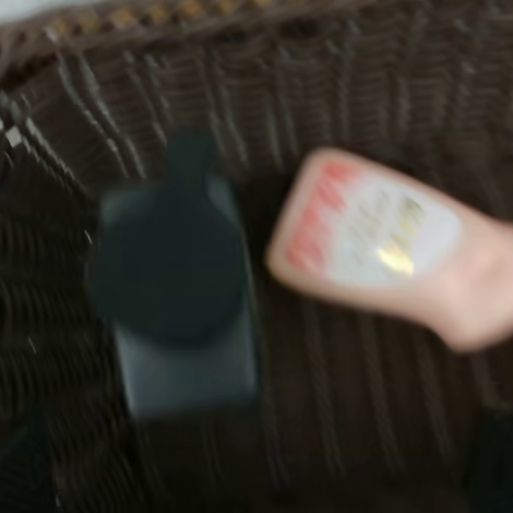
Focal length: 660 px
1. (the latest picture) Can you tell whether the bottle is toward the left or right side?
right
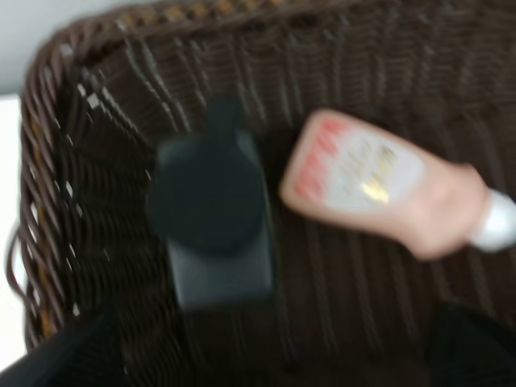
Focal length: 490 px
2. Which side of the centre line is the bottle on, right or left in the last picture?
right
